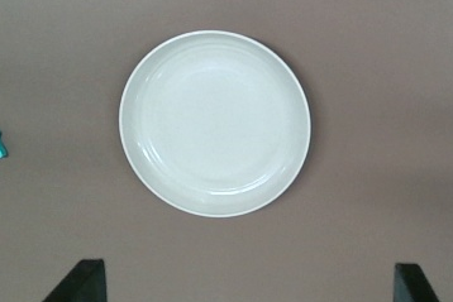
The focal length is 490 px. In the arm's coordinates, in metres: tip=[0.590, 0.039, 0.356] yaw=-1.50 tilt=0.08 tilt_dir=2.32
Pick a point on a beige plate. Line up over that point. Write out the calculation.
Beige plate: pixel (214, 123)
Where the gripper would land: (294, 97)
Gap right in the image ~ -0.086 m
Gap up in the image ~ -0.029 m
Image right, in the arm's axes = (cos(yaw), sin(yaw)) = (cos(-1.50), sin(-1.50)) = (0.071, -0.997)
Image up, in the arm's axes = (-sin(yaw), cos(yaw)) = (0.997, 0.071)
Move = gap right * image right + gap up * image up = -0.086 * (0.071, -0.997) + (-0.029) * (0.997, 0.071) = (-0.035, 0.084) m
New position = tip + move = (0.590, 0.039) + (-0.035, 0.084) = (0.555, 0.123) m
Distance to move = sqrt((-0.035)**2 + 0.084**2) = 0.091 m
Lined up to begin with (within 0.02 m)? 0.091 >= 0.02, so no
